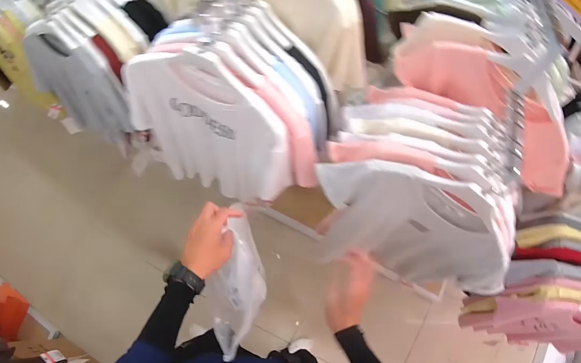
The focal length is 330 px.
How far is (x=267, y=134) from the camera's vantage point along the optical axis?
653 mm

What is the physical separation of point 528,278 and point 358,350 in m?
0.49

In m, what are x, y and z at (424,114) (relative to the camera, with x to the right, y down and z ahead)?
(0.274, -0.143, 0.622)

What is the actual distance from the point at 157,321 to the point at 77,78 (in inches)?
29.06

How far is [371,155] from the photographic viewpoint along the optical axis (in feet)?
2.05

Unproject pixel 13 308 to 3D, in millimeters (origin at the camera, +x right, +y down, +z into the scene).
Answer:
(-1300, 552, 1035)

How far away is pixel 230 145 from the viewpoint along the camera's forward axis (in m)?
0.82

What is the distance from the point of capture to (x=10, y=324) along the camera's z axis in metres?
0.96

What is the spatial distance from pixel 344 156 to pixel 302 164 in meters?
0.11

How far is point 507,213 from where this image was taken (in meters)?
0.58

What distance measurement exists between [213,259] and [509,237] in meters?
0.61

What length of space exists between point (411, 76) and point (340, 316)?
52.6cm

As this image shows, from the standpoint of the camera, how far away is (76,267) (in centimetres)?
164.9

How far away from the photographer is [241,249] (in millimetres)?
581

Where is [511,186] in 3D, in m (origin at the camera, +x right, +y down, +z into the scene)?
(0.506, -0.010, 0.623)

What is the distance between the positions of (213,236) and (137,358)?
229mm

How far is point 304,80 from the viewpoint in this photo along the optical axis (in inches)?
26.14

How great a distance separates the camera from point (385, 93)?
0.70 metres
